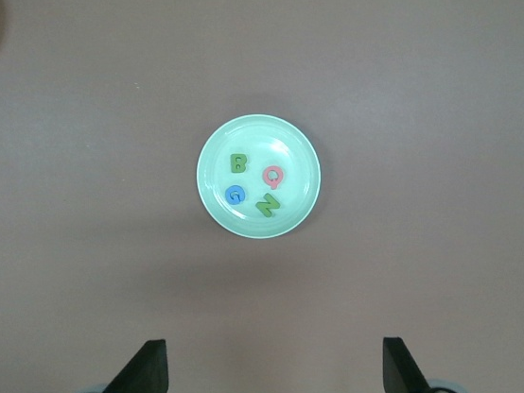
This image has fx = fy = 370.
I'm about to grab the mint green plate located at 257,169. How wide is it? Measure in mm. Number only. 197
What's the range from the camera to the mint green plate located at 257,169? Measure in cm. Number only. 60.5
